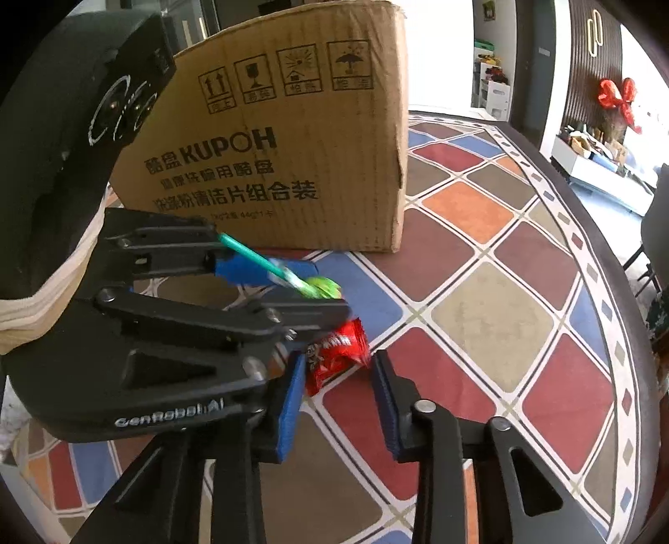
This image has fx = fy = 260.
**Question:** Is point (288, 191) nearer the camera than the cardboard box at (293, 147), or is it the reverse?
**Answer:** Going with the cardboard box at (293, 147).

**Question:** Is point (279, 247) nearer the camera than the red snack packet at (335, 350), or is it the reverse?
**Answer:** Going with the red snack packet at (335, 350).

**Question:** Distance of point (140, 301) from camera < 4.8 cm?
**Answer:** No

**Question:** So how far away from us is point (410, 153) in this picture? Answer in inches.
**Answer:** Roughly 10.3 in from the viewpoint.

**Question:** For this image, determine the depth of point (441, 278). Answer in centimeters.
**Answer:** 15.5 cm from the camera.

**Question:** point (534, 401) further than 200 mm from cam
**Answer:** No

